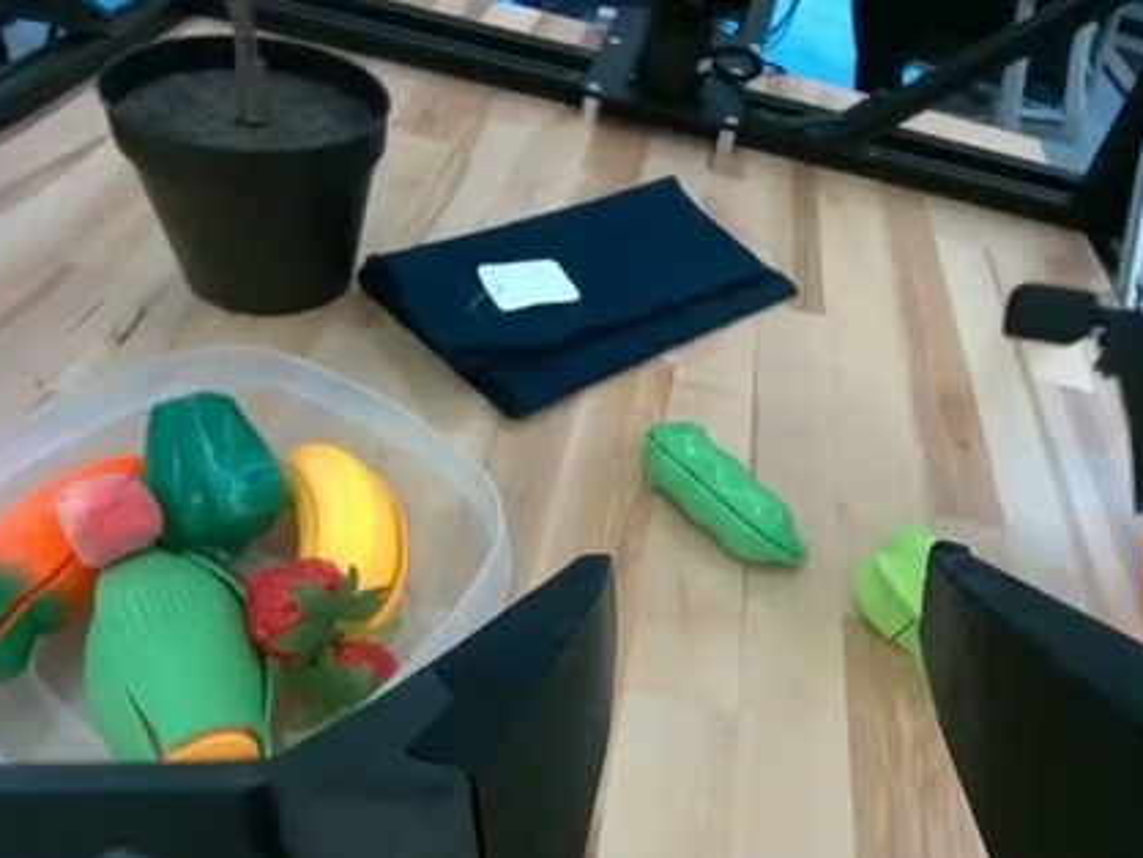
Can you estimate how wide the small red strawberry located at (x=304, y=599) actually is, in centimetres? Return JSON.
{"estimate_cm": 2.7}
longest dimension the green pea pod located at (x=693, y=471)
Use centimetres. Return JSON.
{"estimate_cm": 8.8}
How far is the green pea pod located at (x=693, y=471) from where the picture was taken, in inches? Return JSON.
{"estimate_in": 15.4}
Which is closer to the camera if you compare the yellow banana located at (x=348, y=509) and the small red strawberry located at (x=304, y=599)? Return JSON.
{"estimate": "small red strawberry"}
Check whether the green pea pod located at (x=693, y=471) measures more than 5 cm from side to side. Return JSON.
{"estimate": false}
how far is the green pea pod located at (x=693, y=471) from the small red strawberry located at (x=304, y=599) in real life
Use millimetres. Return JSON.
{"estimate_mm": 176}
